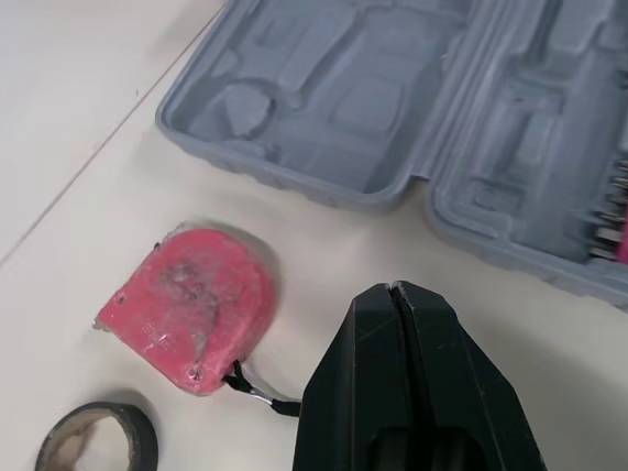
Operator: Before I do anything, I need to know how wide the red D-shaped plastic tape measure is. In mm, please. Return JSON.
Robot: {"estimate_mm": 57}
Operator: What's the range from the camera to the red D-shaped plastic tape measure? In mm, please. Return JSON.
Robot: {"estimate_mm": 163}
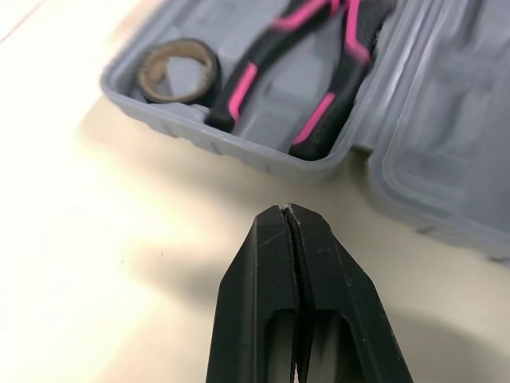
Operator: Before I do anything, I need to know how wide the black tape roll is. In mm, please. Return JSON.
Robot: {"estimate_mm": 42}
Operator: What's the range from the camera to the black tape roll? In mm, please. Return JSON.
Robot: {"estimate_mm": 160}
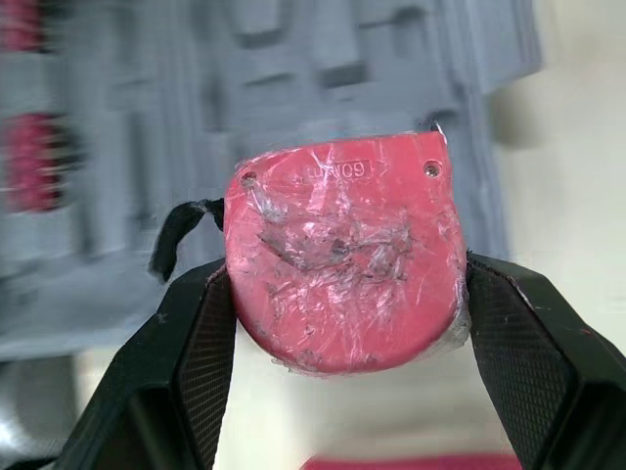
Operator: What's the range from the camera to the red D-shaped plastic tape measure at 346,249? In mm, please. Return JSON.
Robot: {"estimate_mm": 90}
